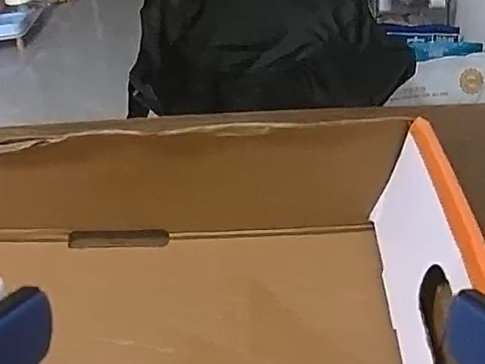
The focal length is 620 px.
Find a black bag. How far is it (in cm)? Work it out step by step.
Pixel: (265, 22)
Opposite edges: (142, 27), (373, 17)
Apparent size = sqrt((373 - 142)**2 + (27 - 17)**2) = 231 px
Actual size ~ 49.7 cm
Depth = focal length * actual size / apparent size = 620 * 49.7 / 231 = 133.4 cm
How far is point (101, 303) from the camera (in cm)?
30.0
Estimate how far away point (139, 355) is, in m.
0.272
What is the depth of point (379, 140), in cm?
30.6
